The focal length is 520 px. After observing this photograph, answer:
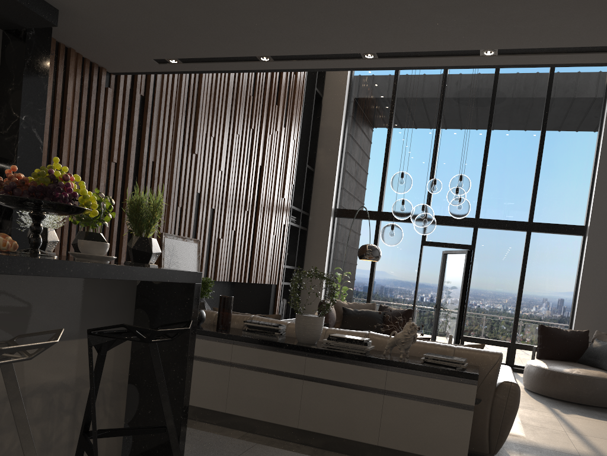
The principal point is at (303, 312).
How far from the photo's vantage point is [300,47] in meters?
3.36

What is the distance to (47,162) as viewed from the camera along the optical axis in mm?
3766

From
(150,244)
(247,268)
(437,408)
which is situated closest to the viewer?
(150,244)

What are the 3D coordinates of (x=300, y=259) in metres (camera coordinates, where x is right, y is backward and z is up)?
(-0.06, -9.82, 1.01)

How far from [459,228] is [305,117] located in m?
3.37

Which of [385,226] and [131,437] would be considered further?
[385,226]

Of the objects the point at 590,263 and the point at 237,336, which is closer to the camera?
the point at 237,336

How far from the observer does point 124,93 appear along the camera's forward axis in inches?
174

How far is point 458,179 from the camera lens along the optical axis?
542cm

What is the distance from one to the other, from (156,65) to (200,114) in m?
1.56

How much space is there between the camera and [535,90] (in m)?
8.70

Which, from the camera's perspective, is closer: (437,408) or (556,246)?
(437,408)

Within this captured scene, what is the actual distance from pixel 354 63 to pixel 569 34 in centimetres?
131

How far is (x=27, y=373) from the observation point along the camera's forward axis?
1.82m

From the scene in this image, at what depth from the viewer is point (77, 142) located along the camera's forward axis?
4009 mm

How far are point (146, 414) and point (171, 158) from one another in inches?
138

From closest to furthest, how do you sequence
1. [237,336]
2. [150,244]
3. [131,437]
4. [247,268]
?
[150,244] → [131,437] → [237,336] → [247,268]

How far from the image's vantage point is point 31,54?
337 cm

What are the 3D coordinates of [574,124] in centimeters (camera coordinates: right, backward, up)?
(446, -853, 308)

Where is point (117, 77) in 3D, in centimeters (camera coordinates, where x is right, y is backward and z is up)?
(-155, -432, 195)

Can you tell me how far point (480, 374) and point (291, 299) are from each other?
1451 mm

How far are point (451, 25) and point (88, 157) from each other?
112 inches

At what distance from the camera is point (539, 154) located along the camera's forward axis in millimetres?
8615
